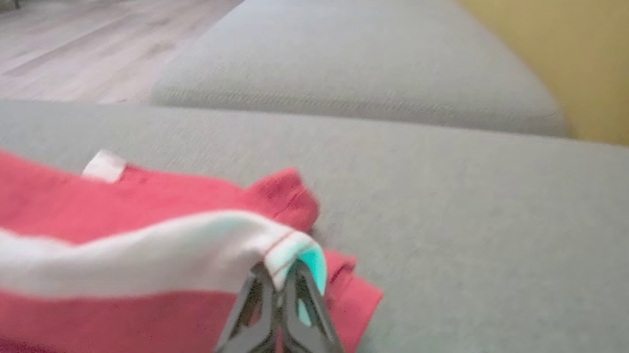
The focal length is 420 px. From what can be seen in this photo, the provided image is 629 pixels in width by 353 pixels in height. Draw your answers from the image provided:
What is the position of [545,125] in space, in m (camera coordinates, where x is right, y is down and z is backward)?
(0.280, -0.060, -0.553)

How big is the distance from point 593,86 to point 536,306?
19.16 inches

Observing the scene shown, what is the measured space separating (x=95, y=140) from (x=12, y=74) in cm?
168.3

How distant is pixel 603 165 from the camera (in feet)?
1.100

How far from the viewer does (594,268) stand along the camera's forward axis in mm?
215

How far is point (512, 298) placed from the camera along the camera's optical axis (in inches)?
7.48

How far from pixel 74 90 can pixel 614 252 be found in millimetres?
1630

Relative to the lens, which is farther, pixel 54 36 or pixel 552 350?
pixel 54 36

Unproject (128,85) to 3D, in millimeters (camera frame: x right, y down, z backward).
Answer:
(-676, -331, -1536)

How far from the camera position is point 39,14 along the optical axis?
2.481 meters

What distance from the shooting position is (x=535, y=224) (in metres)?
0.245

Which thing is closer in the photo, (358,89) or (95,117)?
(95,117)

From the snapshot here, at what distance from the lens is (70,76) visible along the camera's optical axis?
158.6cm

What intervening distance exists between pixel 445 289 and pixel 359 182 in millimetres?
93

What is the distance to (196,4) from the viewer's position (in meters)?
2.852

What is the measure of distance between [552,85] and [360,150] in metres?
0.489

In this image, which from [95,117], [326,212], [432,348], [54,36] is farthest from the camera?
[54,36]

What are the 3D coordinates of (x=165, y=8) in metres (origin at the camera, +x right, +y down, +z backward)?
(-0.933, -1.038, -2.716)

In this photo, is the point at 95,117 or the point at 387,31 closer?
the point at 95,117

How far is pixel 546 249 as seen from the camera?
0.738 ft

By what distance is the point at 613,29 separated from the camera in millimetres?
558

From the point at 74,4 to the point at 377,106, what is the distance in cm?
292.0

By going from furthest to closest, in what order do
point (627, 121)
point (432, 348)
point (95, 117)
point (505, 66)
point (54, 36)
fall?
point (54, 36) > point (505, 66) > point (627, 121) > point (95, 117) > point (432, 348)
